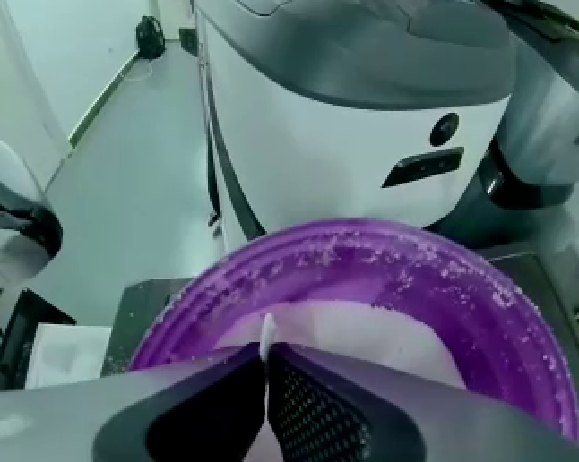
Taking depth into account, what's the distance between pixel (210, 2) and pixel (319, 240) (centimeters)? Roughly is fine.
Answer: 44cm.
Measure how much further back pixel (463, 119) is relative to pixel (414, 42). [centimeters] Roughly is fine.
Answer: 9cm.
Which has the lower depth value, pixel (319, 240) or pixel (404, 369)?
Answer: Pixel (319, 240).
Verify: pixel (452, 38) has smaller depth from the camera than pixel (210, 2). Return a boolean.
Answer: True
What's the depth of pixel (101, 273) in this frame (centimeters)? Roughly is fine.
Answer: 119cm.
